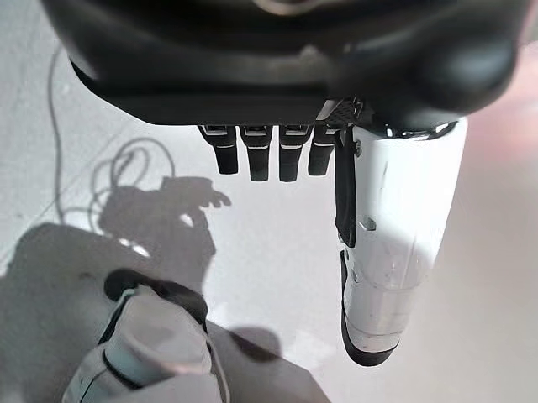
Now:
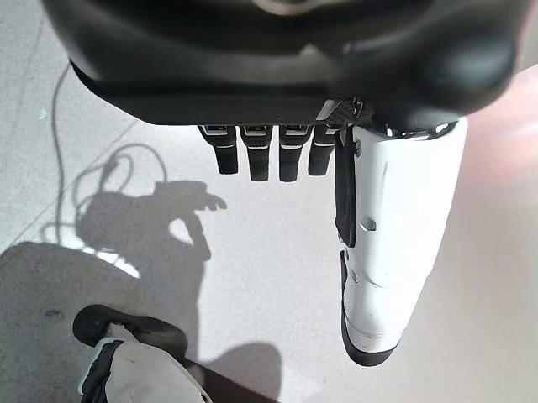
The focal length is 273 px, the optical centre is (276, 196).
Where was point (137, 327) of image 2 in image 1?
[164, 288]
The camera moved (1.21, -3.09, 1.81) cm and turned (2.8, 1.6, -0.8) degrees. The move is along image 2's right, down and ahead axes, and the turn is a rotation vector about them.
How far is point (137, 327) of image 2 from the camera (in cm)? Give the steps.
In image 1: (164, 288)
Lens distortion: small
With the camera's turn undone = (164, 288) rotated by (-2.8, -1.6, 0.8) degrees = (151, 303)
Shift in y = 303 - 327 = -24 px
Pixels from centre = 303 - 196 = 107 px
Depth = (focal length · move down - pixels from centre · move ahead) / shift = (273 · (-3.09) - 107 · 1.81) / (-24) = (-843.57 - 193.67) / (-24) = -1037.24 / (-24) = 43.2 cm
